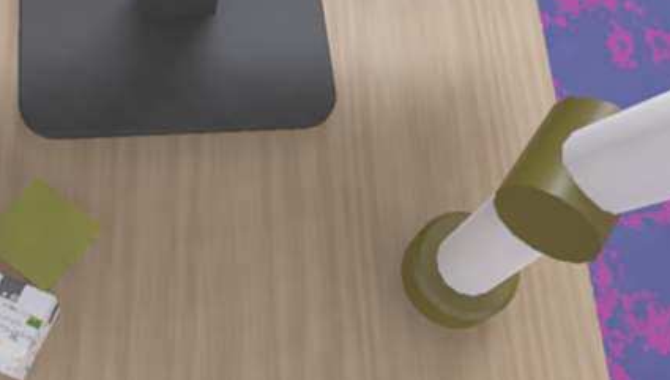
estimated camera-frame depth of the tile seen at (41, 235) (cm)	53.5
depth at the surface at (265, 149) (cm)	59.3
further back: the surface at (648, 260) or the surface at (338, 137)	surface at (648, 260)
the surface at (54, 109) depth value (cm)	56.0
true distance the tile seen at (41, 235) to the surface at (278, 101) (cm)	18.3
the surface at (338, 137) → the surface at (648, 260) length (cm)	118.0
